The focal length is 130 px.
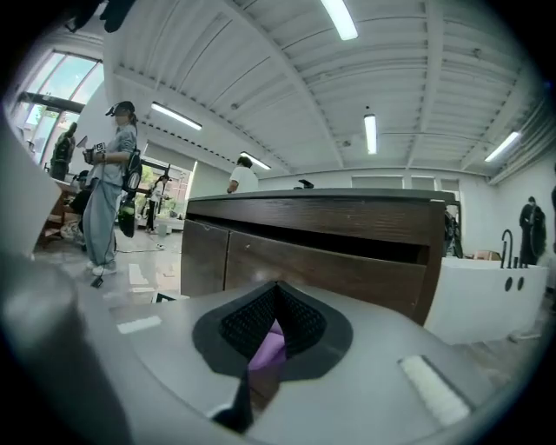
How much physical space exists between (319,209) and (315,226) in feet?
0.087

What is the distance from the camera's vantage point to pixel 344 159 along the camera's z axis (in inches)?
140.80

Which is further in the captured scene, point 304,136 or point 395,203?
point 304,136

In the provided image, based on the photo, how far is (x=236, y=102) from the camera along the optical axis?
204.9 cm

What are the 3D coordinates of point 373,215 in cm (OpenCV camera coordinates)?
(12.3, -0.3, 14.7)

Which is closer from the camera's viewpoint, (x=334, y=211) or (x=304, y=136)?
(x=334, y=211)

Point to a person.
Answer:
(109,195)

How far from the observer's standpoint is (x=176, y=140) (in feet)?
10.584

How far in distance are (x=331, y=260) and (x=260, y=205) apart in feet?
0.545

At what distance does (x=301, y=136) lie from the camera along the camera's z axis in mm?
2974

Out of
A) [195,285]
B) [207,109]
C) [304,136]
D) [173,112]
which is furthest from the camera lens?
[304,136]

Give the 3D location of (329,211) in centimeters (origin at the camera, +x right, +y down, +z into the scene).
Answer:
(7.6, -0.8, 18.2)

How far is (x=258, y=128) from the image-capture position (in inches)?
111.59

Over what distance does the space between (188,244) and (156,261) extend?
4.921 ft

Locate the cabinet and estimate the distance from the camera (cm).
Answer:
(339, 262), 16.5 cm

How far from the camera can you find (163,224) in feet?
9.324

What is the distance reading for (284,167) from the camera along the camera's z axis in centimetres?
450.2

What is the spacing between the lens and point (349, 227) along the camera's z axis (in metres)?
0.163

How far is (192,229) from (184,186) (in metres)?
4.658
